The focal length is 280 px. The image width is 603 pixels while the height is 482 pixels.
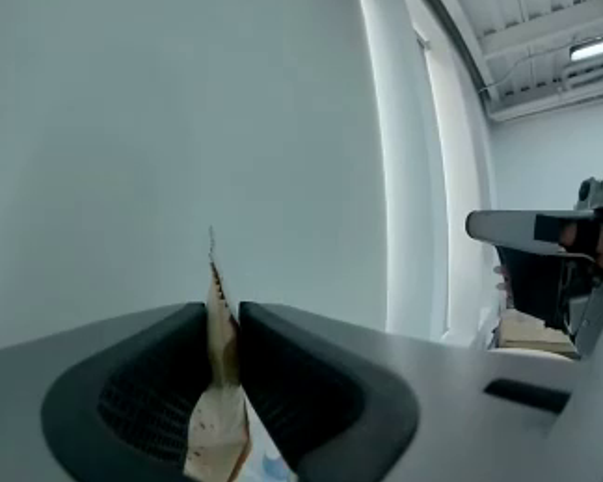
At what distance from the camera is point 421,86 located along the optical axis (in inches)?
48.86

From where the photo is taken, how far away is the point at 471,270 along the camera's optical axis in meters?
2.078

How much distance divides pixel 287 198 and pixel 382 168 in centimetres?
65.5

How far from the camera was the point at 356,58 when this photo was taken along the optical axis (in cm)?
112.4

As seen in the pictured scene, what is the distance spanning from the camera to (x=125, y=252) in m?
0.451

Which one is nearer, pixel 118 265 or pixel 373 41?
pixel 118 265

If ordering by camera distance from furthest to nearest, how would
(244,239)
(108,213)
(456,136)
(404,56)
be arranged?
(456,136), (404,56), (244,239), (108,213)

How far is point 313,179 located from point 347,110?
1.240ft

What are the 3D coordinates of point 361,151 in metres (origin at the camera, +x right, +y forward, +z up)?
(0.252, 1.109, 0.345)

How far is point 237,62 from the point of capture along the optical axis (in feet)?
2.025

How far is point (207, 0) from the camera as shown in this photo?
529 mm

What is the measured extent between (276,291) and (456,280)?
1829 millimetres

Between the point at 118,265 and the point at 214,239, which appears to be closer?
the point at 118,265

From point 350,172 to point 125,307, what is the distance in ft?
2.806

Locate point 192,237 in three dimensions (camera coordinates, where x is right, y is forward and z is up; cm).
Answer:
(-22.2, 55.8, 0.2)

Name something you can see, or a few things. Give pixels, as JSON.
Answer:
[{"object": "thin tan toothbrush", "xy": [220, 399]}]

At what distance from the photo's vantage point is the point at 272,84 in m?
0.720

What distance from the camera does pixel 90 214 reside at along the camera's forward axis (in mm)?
394
